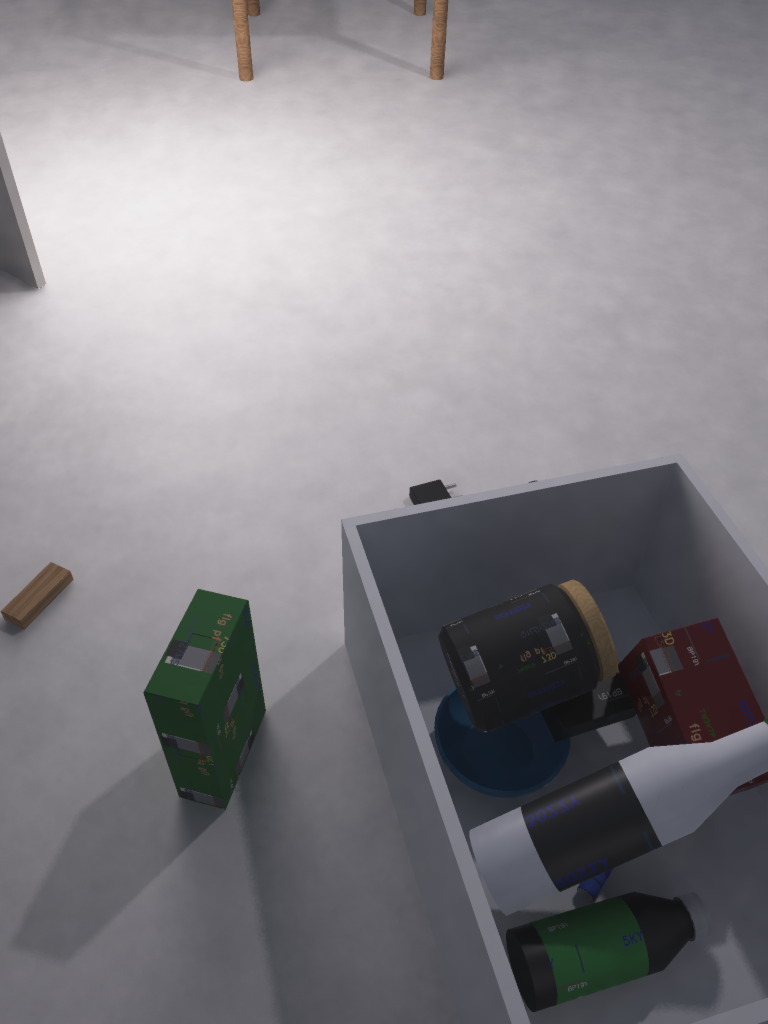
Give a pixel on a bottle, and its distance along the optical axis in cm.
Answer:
(602, 945), 58.4 cm

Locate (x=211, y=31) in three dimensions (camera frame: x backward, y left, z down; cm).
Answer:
(-191.6, 37.8, -105.4)

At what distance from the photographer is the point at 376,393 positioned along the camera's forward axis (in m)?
1.066

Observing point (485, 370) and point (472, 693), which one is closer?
point (472, 693)

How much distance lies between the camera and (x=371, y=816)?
2.294 ft

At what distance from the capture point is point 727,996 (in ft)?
2.004

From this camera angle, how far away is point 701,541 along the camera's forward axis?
727mm

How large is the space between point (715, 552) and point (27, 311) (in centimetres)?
93.0

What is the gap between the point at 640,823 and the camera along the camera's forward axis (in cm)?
56.8

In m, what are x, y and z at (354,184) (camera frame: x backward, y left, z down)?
(-1.437, 0.049, -0.539)

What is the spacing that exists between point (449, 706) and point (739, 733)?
237 mm

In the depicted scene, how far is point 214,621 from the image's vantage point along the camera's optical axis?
63.3 cm

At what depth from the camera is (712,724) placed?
0.623 m

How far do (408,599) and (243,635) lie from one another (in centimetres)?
17.7

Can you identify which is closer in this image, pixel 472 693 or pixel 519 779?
pixel 472 693

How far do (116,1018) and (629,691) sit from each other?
1.457 feet

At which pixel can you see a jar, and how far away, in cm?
(528, 654), 63.8 cm

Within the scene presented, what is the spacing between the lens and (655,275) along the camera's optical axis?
1.260m
